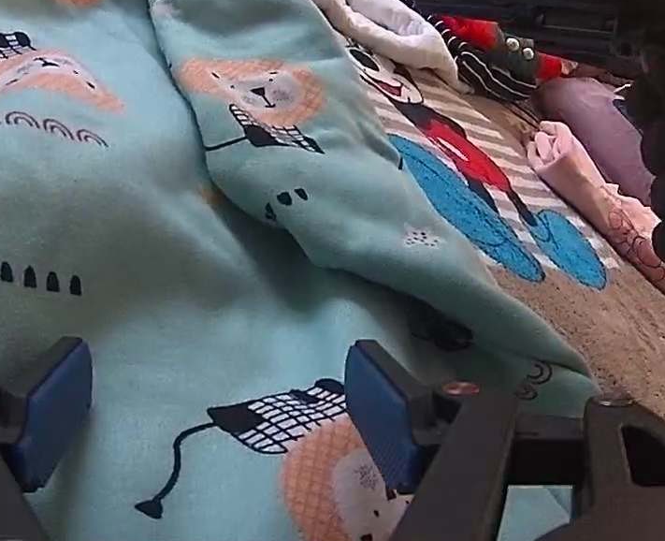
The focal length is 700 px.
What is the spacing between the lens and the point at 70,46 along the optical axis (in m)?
0.260

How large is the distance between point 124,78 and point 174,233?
0.106 metres

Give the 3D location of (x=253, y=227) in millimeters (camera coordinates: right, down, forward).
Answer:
(-27, -15, 237)

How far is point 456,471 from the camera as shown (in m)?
0.082

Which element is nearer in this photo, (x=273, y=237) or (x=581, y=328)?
(x=273, y=237)

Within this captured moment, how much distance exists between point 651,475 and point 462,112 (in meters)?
0.527

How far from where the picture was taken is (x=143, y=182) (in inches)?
7.51

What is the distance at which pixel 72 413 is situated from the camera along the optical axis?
12.0 cm

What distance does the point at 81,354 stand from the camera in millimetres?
128

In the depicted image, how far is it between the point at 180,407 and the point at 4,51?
15.6 cm

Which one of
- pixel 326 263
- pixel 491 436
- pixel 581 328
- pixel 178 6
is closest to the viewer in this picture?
pixel 491 436

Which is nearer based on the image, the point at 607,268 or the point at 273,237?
the point at 273,237

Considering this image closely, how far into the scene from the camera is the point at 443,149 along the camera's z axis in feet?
1.577

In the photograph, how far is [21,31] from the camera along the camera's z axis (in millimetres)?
246

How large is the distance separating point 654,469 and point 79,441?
11.2cm

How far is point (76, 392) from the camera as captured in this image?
12.4cm

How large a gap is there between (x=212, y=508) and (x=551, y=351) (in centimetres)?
13.1

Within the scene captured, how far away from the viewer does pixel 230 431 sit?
0.547ft

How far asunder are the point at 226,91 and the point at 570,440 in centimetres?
20.9

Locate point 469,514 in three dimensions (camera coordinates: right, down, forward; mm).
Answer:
(16, 27, 73)

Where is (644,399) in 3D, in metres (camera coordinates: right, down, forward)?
(0.179, 0.076, 0.366)

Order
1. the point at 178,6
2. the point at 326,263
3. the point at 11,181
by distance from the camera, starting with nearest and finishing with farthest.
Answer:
the point at 11,181 < the point at 326,263 < the point at 178,6

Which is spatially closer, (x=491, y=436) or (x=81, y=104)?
(x=491, y=436)
